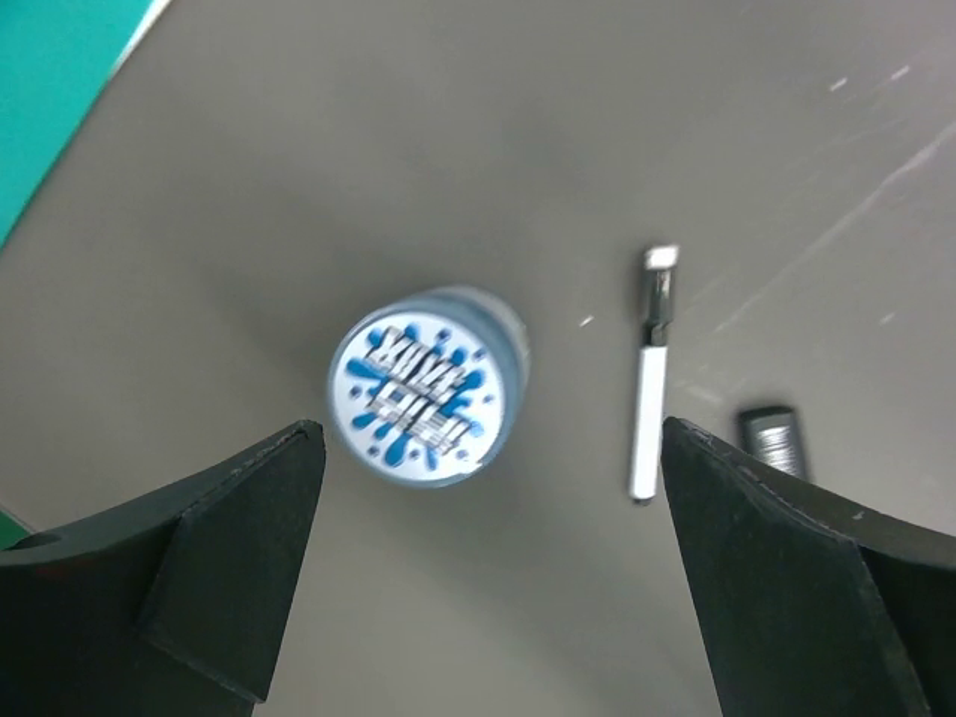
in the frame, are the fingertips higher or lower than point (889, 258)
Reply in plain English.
The fingertips are lower in the frame.
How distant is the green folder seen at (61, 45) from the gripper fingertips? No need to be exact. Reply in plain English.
The straight-line distance between the gripper tips and the green folder seen at (61, 45) is 11 inches.
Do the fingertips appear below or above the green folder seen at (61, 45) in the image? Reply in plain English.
The fingertips appear below the green folder seen at (61, 45) in the image.
